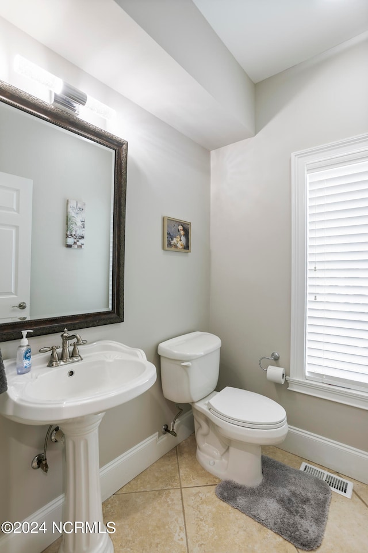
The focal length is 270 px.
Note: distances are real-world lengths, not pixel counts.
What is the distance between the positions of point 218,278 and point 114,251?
104 centimetres

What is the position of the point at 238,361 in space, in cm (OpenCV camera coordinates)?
(45, 69, 221)

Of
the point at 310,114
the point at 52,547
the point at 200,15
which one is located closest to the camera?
the point at 52,547

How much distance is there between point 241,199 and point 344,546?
2127mm

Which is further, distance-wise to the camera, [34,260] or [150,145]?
[150,145]

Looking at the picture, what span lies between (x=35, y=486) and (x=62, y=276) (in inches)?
38.3

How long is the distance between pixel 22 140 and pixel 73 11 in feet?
1.90

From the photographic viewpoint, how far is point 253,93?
2143 mm

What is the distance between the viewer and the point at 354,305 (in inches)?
66.7

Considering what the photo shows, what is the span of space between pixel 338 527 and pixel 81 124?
95.7 inches

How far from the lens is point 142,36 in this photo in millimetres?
1254

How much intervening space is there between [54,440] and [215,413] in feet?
2.91

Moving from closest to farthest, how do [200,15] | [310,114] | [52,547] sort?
[52,547] < [200,15] < [310,114]

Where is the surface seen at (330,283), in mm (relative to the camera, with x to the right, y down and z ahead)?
(968, 44, 1783)

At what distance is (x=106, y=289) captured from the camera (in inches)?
61.5

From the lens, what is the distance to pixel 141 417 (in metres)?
1.76

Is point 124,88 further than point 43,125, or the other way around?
point 124,88

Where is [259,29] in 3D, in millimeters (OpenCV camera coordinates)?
(467, -1534, 1686)

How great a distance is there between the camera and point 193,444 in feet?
6.65

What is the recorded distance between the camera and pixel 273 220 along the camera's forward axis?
6.67 ft

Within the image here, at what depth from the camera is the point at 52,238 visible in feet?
4.38

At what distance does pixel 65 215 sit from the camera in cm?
139

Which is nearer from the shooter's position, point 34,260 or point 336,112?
point 34,260
